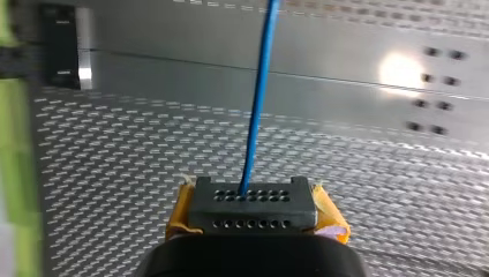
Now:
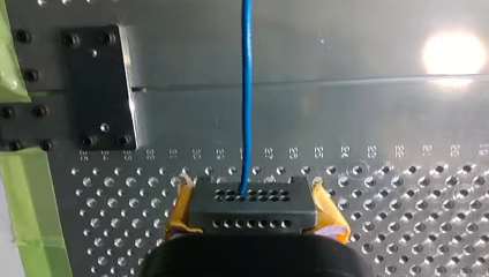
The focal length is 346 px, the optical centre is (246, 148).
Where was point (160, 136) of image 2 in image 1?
[100, 82]
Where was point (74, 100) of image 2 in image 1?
[43, 51]
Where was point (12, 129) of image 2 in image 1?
out of view
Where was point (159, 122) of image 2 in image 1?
[100, 73]
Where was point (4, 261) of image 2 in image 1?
out of view
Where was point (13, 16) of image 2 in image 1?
out of view
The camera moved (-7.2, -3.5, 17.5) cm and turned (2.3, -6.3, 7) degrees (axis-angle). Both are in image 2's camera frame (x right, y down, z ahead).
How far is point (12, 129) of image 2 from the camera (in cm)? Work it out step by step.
Match in image 1: out of view, so can't triangulate
Depth by eye ≈ 30.2 cm
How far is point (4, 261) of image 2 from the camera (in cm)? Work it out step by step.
Match in image 1: out of view, so can't triangulate
Depth by eye ≈ 34.5 cm
